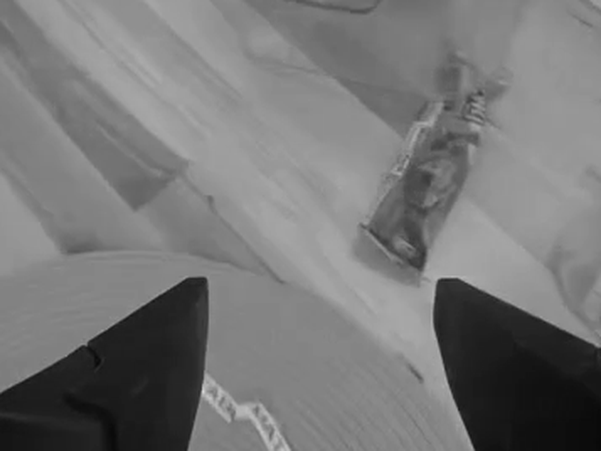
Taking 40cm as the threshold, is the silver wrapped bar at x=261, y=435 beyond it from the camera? no
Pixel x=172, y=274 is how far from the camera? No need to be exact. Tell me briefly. Around 28cm.
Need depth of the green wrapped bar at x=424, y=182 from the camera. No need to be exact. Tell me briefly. Maybe 27cm.
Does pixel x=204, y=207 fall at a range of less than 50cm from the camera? yes
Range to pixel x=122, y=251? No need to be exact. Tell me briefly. Its depth is about 29cm.
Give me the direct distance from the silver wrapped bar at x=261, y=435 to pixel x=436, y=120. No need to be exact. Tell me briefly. Looks like 18cm.
